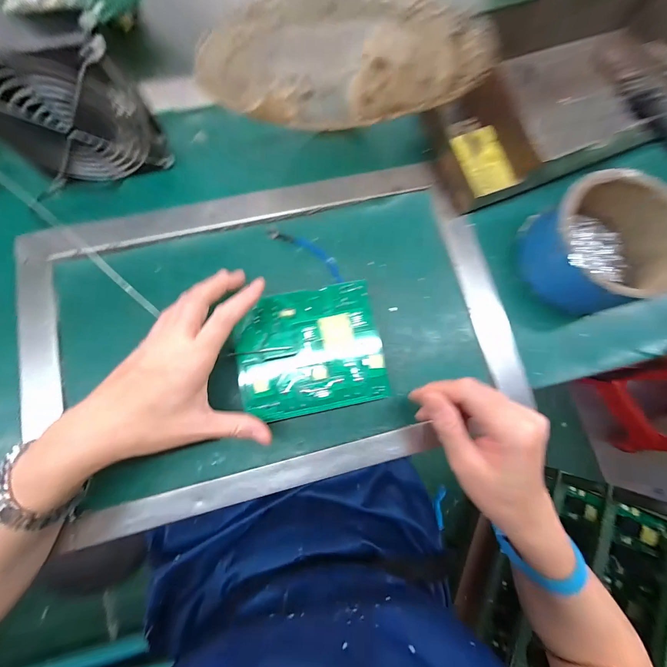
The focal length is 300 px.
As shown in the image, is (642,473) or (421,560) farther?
(642,473)

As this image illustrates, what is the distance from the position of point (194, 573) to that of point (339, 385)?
1.040 ft

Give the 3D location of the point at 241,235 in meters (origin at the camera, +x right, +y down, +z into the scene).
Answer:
(-0.097, -0.104, 0.312)

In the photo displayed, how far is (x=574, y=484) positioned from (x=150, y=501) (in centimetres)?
80.4

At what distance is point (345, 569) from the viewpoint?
0.973ft

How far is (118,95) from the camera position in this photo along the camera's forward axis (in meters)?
0.242

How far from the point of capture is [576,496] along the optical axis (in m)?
0.673

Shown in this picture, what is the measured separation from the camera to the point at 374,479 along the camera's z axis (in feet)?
1.307

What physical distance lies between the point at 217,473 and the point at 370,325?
195mm

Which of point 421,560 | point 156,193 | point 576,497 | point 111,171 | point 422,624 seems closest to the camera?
point 422,624

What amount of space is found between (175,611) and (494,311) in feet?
1.668

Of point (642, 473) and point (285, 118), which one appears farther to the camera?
point (642, 473)

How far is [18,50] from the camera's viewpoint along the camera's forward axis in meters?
0.198

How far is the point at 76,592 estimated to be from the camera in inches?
46.43

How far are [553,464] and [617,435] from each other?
0.841 feet

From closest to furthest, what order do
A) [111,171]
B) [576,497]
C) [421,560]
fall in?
[111,171] < [421,560] < [576,497]

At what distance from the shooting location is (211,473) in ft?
0.876

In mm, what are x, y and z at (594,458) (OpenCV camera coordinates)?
(926, 444, 1045)

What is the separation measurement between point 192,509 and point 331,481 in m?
0.178

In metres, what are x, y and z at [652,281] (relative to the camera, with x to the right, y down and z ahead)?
(0.307, -0.050, 0.284)

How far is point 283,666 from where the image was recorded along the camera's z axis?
170mm

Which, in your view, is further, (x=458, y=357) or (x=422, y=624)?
(x=458, y=357)

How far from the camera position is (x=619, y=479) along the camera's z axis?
978mm
